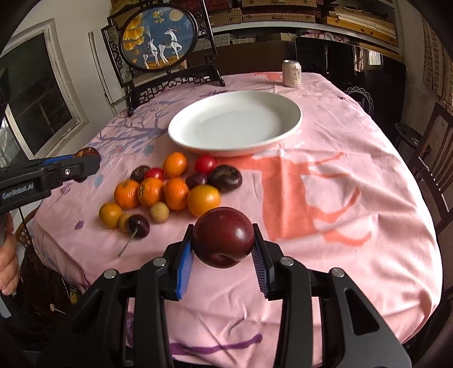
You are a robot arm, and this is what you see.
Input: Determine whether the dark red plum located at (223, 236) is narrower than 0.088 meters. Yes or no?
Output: Yes
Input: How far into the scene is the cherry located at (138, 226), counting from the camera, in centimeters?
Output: About 18.0 centimeters from the camera.
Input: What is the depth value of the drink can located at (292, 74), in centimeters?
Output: Roughly 43.8 centimeters from the viewpoint.
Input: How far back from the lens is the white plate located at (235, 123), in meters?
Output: Somewhere near 0.330 meters.
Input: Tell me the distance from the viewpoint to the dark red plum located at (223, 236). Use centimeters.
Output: 9.2 centimeters from the camera.
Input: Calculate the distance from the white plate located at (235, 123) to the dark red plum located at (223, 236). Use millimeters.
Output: About 282 millimeters apart.
